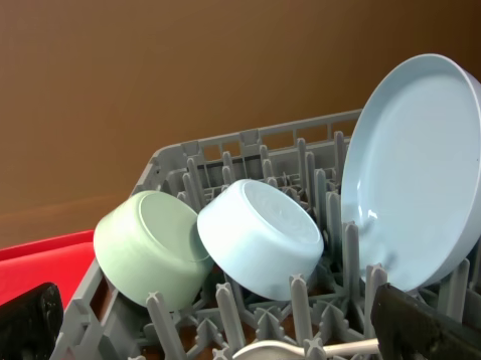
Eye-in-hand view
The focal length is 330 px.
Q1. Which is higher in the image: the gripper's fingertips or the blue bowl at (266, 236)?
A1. The blue bowl at (266, 236)

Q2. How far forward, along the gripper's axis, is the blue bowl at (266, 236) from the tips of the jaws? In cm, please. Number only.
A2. 14.2

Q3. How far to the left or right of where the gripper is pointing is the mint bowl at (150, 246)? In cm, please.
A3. left: 5.5

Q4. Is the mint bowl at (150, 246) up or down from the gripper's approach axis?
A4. down

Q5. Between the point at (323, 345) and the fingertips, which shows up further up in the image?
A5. The fingertips

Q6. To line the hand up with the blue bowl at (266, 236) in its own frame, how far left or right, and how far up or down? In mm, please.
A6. right: 37; down: 75

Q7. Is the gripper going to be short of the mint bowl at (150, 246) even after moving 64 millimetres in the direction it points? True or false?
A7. True

